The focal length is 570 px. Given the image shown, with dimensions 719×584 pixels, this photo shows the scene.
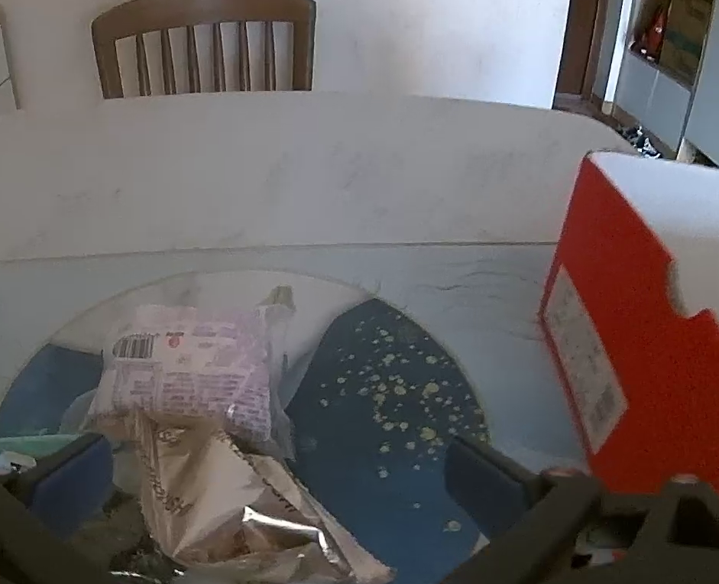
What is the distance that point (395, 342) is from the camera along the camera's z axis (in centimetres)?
31.2

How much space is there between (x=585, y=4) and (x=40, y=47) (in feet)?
9.025

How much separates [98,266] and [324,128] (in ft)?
0.879

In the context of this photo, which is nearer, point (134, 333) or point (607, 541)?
point (607, 541)

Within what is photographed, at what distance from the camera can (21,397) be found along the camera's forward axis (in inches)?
9.99

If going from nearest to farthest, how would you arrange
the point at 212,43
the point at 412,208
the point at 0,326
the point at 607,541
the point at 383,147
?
the point at 607,541 → the point at 0,326 → the point at 412,208 → the point at 383,147 → the point at 212,43

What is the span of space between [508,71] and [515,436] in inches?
47.18

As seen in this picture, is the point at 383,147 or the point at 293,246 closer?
the point at 293,246

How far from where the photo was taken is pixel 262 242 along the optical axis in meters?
0.374

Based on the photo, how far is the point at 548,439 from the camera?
266mm

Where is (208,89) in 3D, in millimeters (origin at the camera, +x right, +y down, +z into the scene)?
(-317, -440, 1146)

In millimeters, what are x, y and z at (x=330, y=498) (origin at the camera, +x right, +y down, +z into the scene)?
(-11, 88, 233)

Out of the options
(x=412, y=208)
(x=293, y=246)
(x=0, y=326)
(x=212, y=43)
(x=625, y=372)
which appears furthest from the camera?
(x=212, y=43)

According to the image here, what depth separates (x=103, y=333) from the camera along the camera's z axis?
0.971ft

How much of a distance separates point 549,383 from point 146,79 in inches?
41.64

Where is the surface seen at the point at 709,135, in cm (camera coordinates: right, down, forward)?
(158.4, -69.1, 212.7)

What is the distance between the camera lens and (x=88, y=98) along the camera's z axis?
114.2 centimetres

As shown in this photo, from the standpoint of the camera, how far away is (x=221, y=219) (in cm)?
39.3

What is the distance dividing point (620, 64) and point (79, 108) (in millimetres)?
2968

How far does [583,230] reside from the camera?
0.903 ft

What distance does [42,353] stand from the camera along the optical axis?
279 millimetres

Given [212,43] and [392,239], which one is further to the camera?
[212,43]

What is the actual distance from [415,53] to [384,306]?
1.041m
